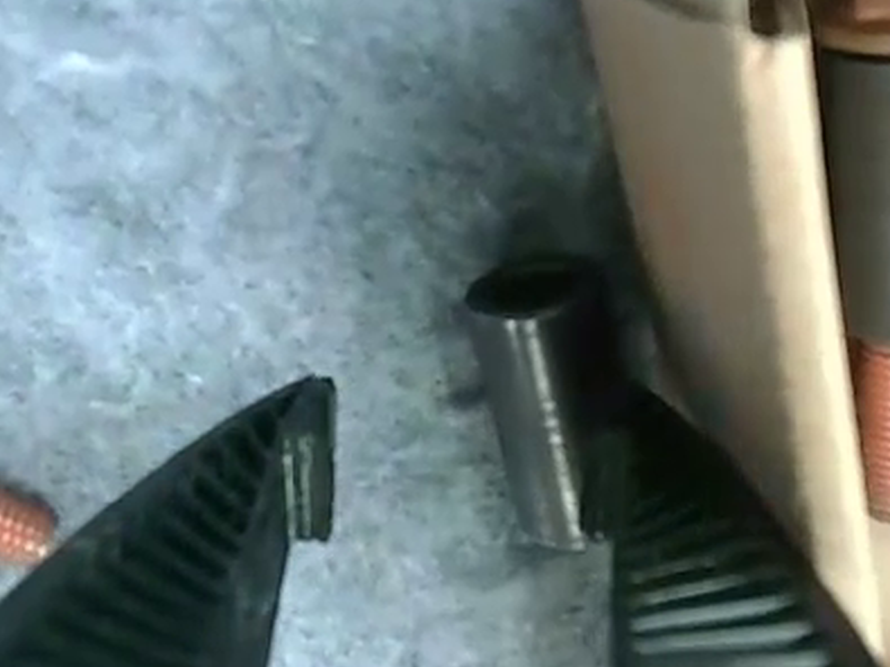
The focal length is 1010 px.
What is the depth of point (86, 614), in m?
0.083
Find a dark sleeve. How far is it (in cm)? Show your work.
Location: (544, 395)
Edges: (494, 416), (627, 382)
Span in the image = √((627 - 494)² + (416 - 382)²) = 137 px
Real span ≈ 1.6 cm
Distance = focal length · real span / span in the image = 1010 · 1.6 / 137 = 11.8 cm
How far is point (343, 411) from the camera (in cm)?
12.5
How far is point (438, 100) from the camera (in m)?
0.111
